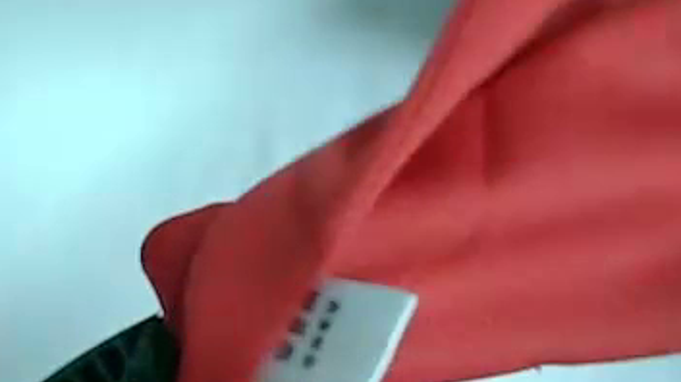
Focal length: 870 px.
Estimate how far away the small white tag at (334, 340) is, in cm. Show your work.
Actual size ~ 1.4 cm
Endpoints: (299, 323), (387, 367)
Size in the image = sqrt((387 - 299)**2 + (367 - 323)**2) = 98 px
Distance = focal length * actual size / size in the image = 870 * 1.4 / 98 = 12.4 cm
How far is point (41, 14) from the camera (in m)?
0.26
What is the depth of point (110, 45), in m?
0.26
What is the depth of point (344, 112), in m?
0.25
